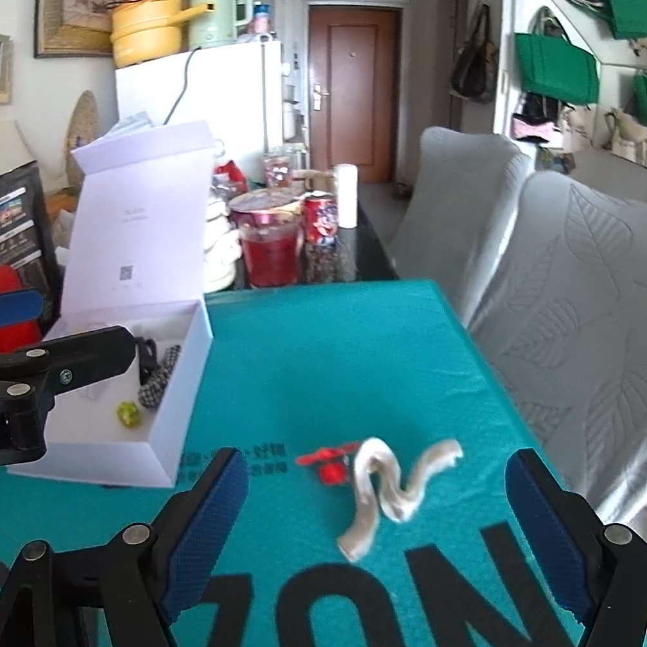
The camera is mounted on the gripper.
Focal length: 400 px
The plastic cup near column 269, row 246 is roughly 82 millimetres across.
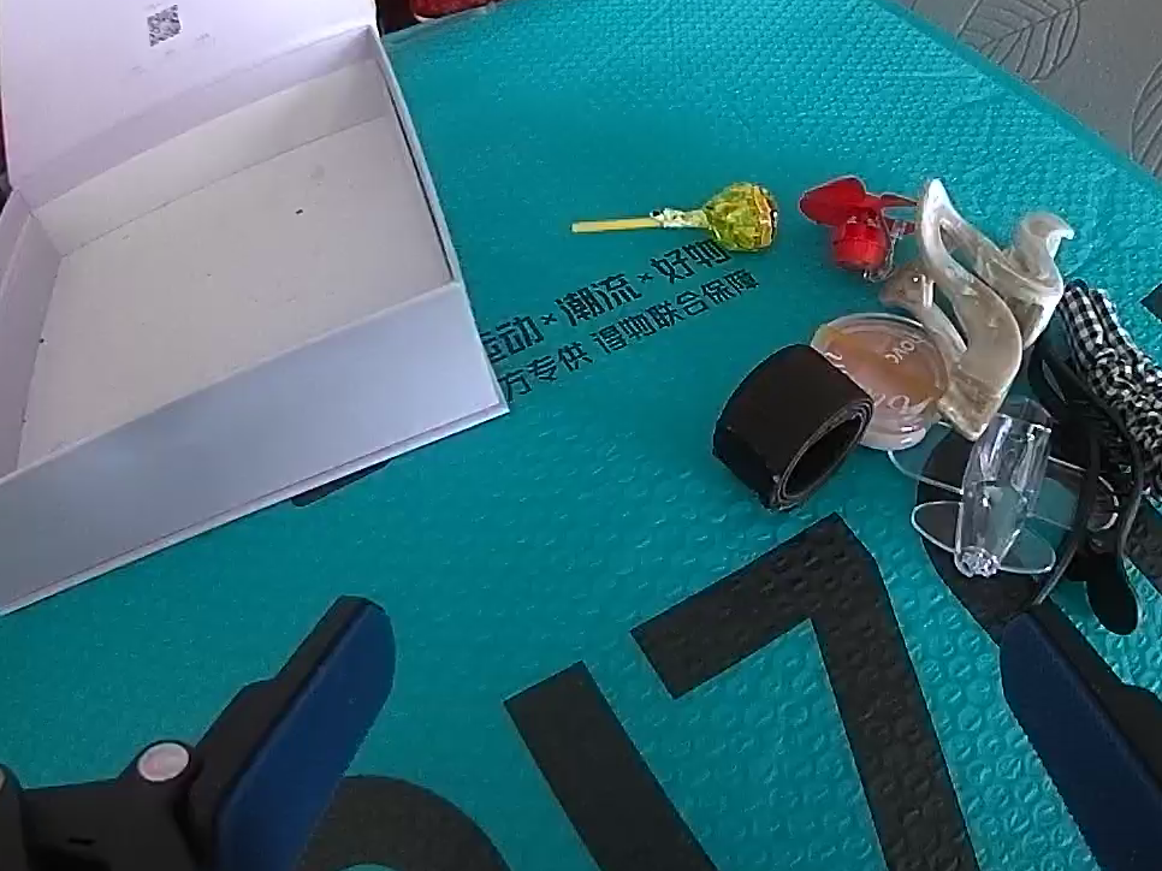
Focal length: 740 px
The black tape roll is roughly 40 millimetres across.
